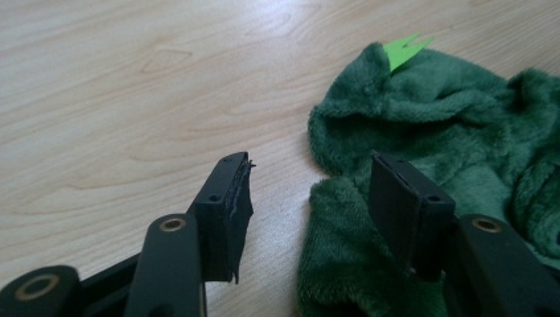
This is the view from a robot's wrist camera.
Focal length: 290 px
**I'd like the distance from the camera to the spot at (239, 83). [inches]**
6.7 inches

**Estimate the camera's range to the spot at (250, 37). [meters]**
0.187 meters

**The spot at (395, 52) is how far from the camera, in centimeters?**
15.1 centimeters

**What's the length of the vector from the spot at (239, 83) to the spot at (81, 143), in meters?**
0.090 meters

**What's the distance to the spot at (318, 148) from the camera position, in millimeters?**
145 millimeters

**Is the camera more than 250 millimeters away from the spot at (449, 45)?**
no

